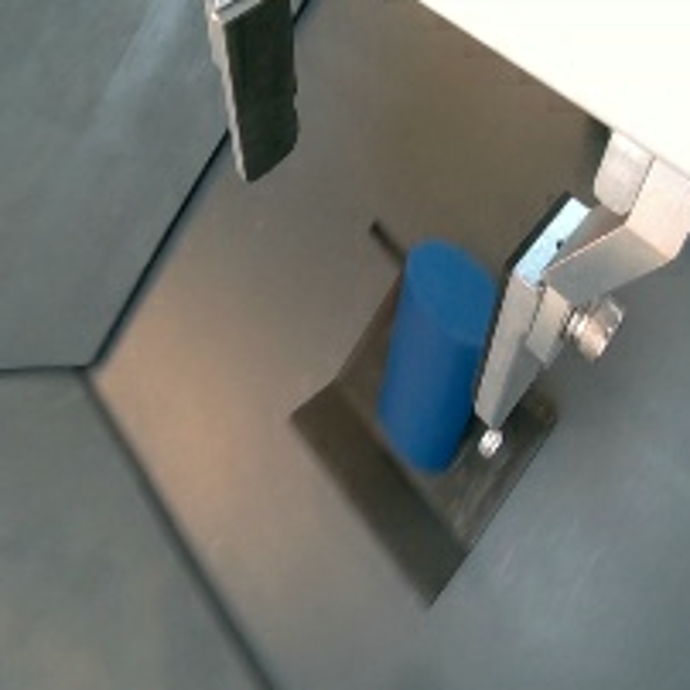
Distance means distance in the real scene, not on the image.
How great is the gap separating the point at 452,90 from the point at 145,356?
0.910 feet

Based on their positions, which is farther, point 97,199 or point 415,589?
point 97,199

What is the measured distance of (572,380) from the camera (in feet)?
1.027

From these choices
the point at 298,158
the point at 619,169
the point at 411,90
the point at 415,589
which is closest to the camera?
the point at 619,169

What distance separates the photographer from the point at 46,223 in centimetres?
40.6

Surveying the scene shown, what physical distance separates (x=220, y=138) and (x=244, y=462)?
188 mm

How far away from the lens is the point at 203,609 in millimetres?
369

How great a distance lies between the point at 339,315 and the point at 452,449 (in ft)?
0.372

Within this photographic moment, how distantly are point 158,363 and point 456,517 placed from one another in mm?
246

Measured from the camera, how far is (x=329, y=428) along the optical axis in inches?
13.23

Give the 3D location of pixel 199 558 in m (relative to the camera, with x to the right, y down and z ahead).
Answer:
(-0.106, 0.118, 0.388)

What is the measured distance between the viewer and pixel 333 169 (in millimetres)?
385

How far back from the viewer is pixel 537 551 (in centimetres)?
30.9

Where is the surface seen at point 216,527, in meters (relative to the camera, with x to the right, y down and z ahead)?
(-0.093, 0.100, 0.386)

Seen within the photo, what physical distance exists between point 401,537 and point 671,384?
16.4 centimetres

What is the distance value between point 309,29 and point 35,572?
35.2 centimetres

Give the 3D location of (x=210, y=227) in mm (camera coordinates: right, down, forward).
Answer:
(-105, -69, 418)

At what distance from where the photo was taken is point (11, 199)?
398 millimetres

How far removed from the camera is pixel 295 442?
0.372 m

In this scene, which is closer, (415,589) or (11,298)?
(415,589)

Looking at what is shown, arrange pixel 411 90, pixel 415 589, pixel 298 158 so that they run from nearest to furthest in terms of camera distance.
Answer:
pixel 415 589, pixel 411 90, pixel 298 158

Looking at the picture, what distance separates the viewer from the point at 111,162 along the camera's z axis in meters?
0.403

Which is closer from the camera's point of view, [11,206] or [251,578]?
[251,578]
